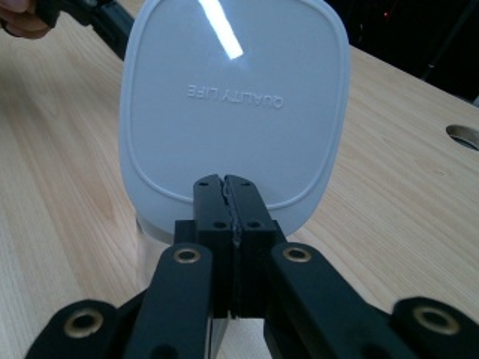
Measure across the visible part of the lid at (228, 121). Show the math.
Real span ≈ 8.6 cm
Opposite edges: (120, 121), (343, 121)
Span in pixels = 343 - 120 = 223 px
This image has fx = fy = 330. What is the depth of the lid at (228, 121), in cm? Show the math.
Distance = focal length · real span / span in pixels = 330 · 8.6 / 223 = 12.7 cm
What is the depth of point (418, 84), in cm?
45.0
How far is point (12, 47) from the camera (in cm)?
41.6
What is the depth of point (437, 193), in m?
0.296
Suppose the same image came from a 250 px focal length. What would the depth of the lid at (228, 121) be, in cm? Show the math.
Distance = focal length · real span / span in pixels = 250 · 8.6 / 223 = 9.6 cm
